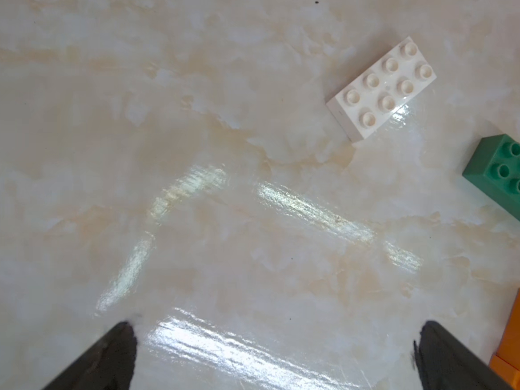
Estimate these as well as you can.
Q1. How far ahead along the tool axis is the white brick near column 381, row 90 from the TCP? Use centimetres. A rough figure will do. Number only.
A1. 12

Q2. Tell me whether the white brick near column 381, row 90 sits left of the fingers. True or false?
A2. False

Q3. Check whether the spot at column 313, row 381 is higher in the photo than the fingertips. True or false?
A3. False

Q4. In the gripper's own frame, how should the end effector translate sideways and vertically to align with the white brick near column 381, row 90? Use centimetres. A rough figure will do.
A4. right 6 / up 4

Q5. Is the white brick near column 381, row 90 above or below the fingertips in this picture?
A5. Above

